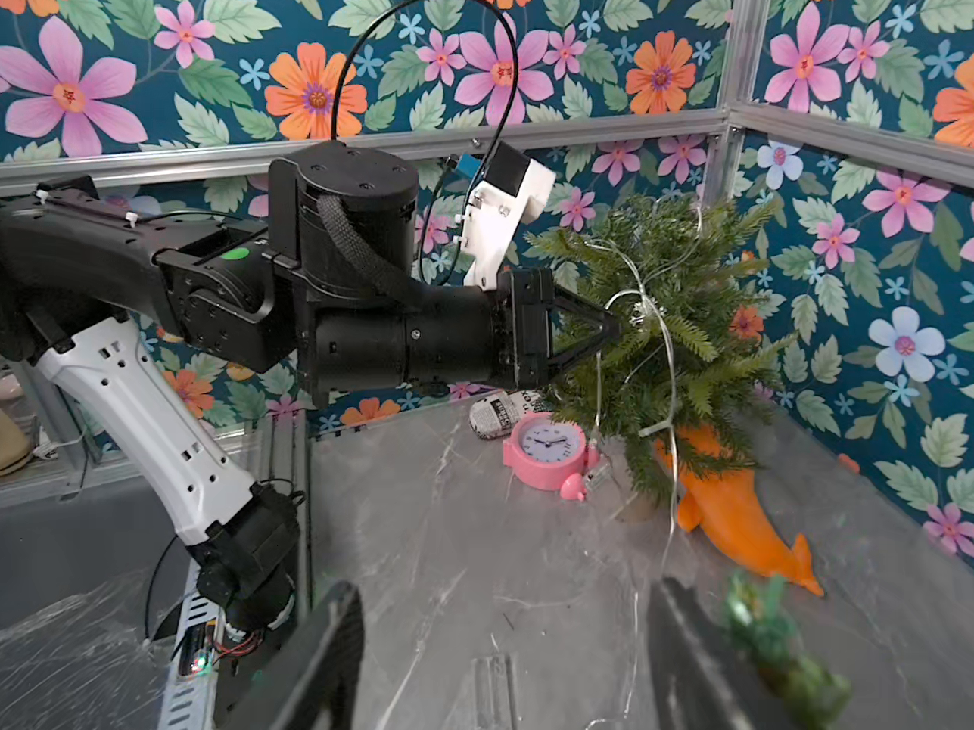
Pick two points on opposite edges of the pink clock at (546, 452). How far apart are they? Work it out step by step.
Real span ~ 11.6 cm
Opposite edges: (508, 438), (589, 468)
Apparent span = sqrt((589 - 508)**2 + (468 - 438)**2) = 86 px
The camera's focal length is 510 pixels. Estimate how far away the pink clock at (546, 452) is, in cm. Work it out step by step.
Depth = focal length * real span / apparent span = 510 * 11.6 / 86 = 68.8 cm
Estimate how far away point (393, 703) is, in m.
0.483
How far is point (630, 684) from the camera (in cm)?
49.4
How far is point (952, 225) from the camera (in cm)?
56.7
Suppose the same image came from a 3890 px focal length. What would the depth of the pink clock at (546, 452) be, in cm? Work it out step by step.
Depth = focal length * real span / apparent span = 3890 * 11.6 / 86 = 524.7 cm
